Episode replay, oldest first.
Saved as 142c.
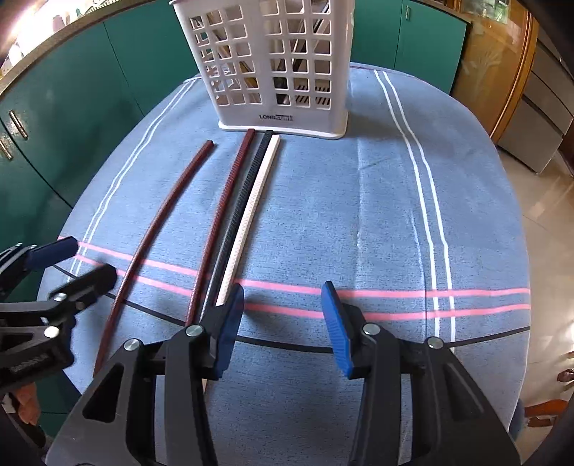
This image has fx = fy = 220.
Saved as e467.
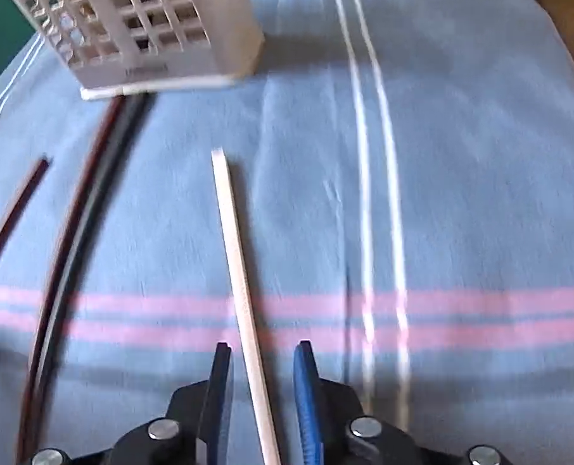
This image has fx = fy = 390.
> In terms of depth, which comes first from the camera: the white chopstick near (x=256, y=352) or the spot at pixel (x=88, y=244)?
The white chopstick near (x=256, y=352) sits closer.
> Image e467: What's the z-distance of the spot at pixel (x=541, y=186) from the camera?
That's 16.6 cm.
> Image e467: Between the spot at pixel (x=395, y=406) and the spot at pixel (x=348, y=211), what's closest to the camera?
Looks like the spot at pixel (x=395, y=406).
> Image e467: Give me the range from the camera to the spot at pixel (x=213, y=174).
The spot at pixel (x=213, y=174) sits about 19.6 cm away.
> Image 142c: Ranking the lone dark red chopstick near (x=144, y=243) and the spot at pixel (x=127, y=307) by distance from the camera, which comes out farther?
Farther: the lone dark red chopstick near (x=144, y=243)
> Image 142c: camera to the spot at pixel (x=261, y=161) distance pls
Approximately 18.4 cm.
